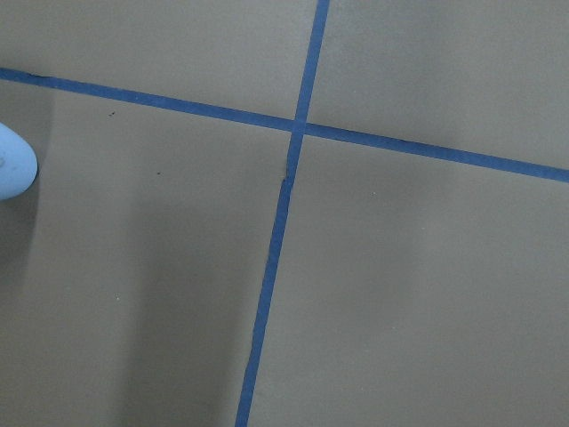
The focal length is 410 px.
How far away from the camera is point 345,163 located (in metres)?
0.347

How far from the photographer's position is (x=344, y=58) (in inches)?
13.74

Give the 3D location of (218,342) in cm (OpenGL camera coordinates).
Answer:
(-5.7, -11.0, -34.8)

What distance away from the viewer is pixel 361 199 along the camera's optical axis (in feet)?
1.137

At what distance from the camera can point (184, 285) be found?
0.350 meters

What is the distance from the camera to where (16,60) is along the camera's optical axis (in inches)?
14.05

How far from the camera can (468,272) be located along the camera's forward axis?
1.126 ft

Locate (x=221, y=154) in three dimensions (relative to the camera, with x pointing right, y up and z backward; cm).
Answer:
(-5.4, 4.9, -35.0)

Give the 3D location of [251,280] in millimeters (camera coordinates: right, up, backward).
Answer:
(-29, -58, -348)

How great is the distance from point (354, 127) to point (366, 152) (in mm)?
24

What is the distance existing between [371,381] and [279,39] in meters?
0.299

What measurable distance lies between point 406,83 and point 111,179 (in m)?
0.264

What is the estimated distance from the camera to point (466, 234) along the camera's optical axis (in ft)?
1.128

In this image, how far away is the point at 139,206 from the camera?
35.2 cm

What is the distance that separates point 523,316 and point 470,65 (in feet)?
0.704

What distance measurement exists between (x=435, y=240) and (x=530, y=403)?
0.156 meters

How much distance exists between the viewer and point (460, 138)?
345mm

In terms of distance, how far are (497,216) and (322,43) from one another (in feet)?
0.681
